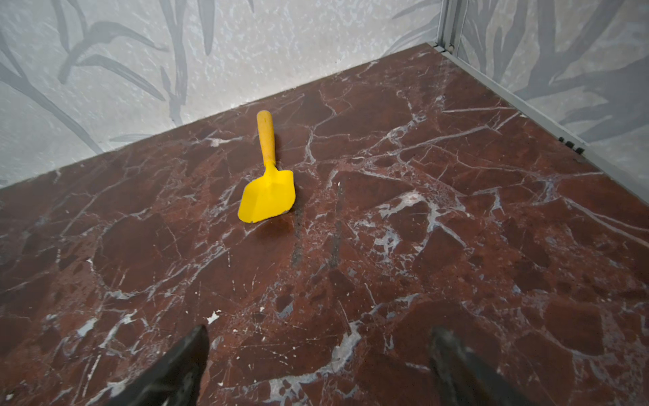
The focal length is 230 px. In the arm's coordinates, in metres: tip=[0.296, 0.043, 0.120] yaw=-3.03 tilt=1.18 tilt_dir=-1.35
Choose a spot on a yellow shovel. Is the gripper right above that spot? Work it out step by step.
Yellow shovel: pixel (267, 190)
Where the gripper would land: (350, 369)
Gap right in the image ≈ -0.087 m
Gap up in the image ≈ 0.184 m
Image right, in the arm's axes = (cos(yaw), sin(yaw)) = (cos(-3.03), sin(-3.03)) = (-0.994, -0.111)
Image up, in the arm's axes = (-sin(yaw), cos(yaw)) = (0.111, -0.994)
Move = gap right × image right + gap up × image up = -0.087 × (-0.994, -0.111) + 0.184 × (0.111, -0.994) = (0.107, -0.173) m
Target = tip + move = (0.296, 0.043) + (0.107, -0.173) = (0.403, -0.130) m
Length of the move = √(0.107² + (-0.173)²) = 0.203 m
Lined up (within 0.02 m)? 0.203 ≥ 0.02, so no
